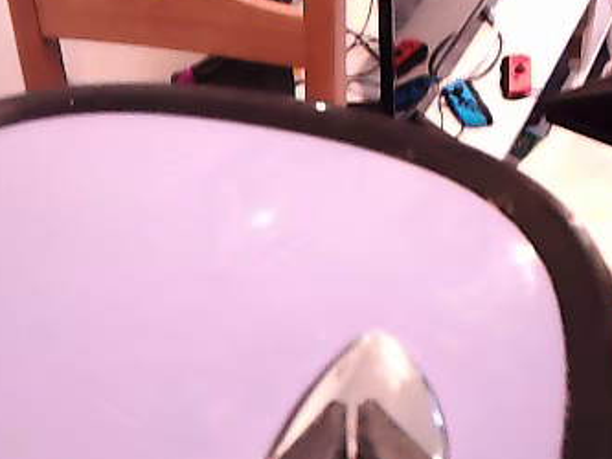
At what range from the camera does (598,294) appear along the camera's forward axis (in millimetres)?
151

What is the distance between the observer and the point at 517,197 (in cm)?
17.3

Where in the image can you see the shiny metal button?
(407, 388)

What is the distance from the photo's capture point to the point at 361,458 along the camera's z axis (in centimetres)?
11.3

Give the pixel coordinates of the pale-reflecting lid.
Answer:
[90,347]

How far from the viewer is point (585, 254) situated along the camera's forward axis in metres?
0.159
